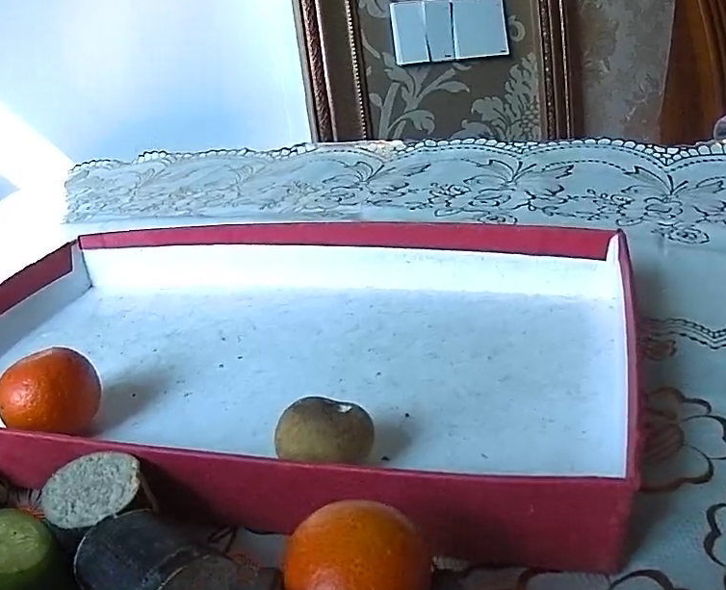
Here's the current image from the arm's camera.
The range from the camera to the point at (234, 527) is 21.4 cm.
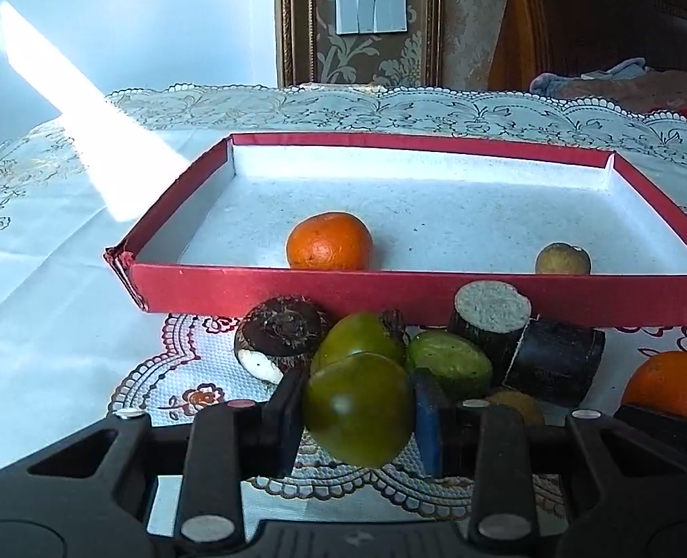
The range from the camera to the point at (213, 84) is 87.4 cm.
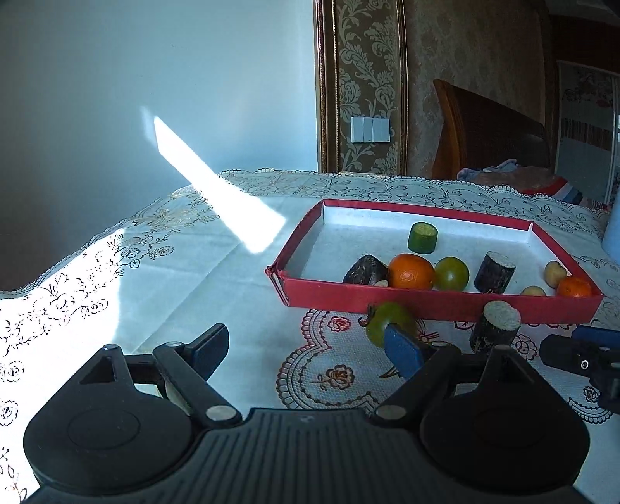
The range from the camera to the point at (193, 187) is 61.4 cm.
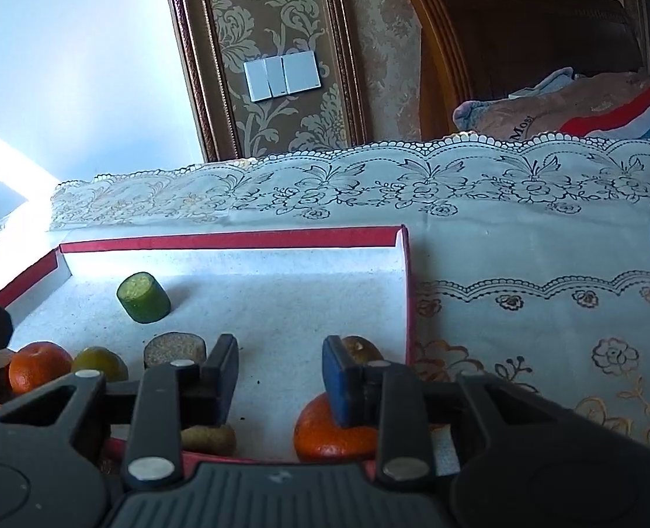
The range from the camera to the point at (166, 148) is 87.0 cm.
